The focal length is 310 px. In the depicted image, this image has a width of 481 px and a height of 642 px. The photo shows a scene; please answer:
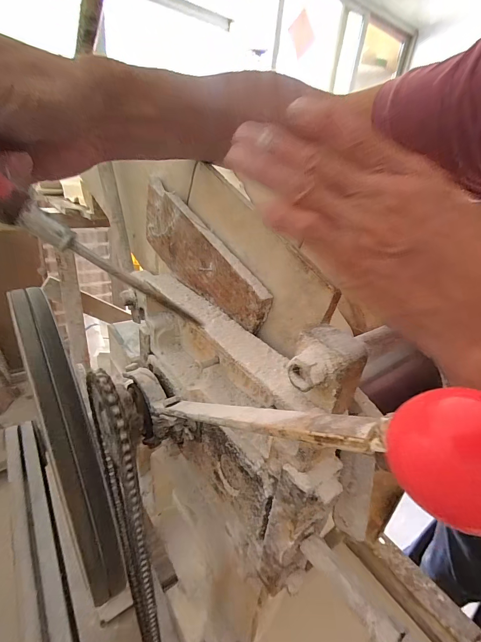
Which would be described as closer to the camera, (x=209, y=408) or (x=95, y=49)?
(x=209, y=408)

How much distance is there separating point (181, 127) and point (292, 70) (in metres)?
2.508

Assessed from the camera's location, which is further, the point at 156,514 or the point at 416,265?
the point at 156,514

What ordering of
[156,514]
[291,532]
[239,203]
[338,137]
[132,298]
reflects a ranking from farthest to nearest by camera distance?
[156,514] > [132,298] > [239,203] > [291,532] > [338,137]

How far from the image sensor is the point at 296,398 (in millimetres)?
202

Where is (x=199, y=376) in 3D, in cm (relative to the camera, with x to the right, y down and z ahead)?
(-4.4, 6.1, 34.0)

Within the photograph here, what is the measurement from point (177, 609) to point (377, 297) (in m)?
0.564

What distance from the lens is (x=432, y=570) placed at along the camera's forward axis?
2.071ft

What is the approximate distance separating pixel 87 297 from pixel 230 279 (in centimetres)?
72.5

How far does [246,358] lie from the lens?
242 mm

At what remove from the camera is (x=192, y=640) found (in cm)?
43.7

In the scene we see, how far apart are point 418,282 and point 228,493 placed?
24.6 centimetres

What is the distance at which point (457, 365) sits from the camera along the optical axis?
6.38 inches

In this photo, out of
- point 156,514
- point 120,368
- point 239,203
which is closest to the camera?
point 239,203

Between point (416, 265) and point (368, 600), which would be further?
point (368, 600)

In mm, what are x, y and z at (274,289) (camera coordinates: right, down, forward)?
(29, -27, 267)

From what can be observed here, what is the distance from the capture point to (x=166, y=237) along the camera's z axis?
36.2 centimetres

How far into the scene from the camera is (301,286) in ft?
0.797

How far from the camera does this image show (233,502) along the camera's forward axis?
288 millimetres

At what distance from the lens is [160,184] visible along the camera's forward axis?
1.171 feet

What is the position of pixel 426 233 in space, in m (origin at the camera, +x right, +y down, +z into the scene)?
(0.099, -0.046, 0.165)

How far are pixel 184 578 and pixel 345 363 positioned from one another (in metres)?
0.532

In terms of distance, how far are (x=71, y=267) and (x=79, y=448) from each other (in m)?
0.515
